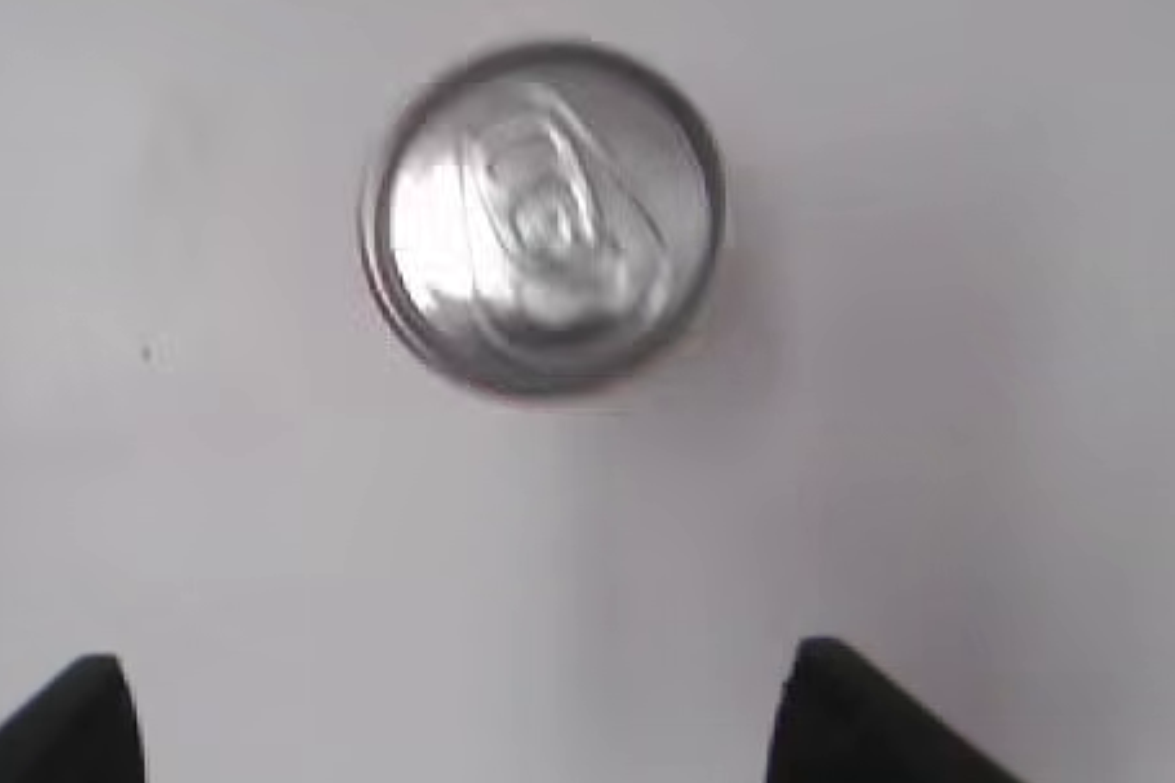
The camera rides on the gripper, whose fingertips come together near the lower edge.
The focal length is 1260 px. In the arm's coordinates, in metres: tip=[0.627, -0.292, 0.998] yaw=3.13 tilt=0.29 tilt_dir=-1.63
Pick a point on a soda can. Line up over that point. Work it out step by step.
Soda can: pixel (543, 213)
Where the gripper would land: (433, 479)
Offset right in the picture: about 0.014 m
Offset up in the picture: about 0.056 m
Picture right, in the arm's axes = (cos(yaw), sin(yaw)) = (cos(3.13), sin(3.13)) = (-1.000, 0.012)
Picture up, in the arm's axes = (-sin(yaw), cos(yaw)) = (-0.012, -1.000)
Move = offset right * picture right + offset up * picture up = 0.014 * (-1.000, 0.012) + 0.056 * (-0.012, -1.000) = (-0.015, -0.056) m
New position = tip + move = (0.627, -0.292) + (-0.015, -0.056) = (0.612, -0.348) m
Length of the move = sqrt((-0.015)^2 + (-0.056)^2) = 0.058 m
Lined up already (within 0.02 m)? 0.058 >= 0.02, so no
